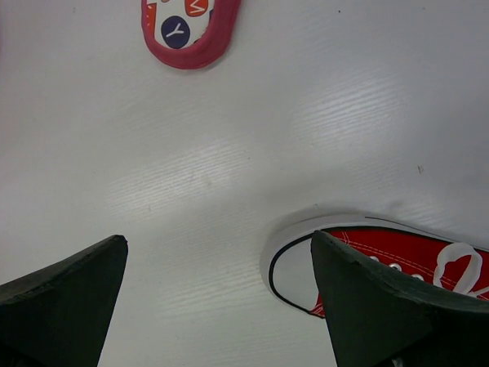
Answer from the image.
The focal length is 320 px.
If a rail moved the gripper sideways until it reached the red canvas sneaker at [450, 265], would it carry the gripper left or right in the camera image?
right
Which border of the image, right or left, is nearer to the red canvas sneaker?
right
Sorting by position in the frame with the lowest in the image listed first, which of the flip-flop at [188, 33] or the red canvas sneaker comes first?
the red canvas sneaker
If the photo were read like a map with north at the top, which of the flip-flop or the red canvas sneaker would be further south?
the red canvas sneaker
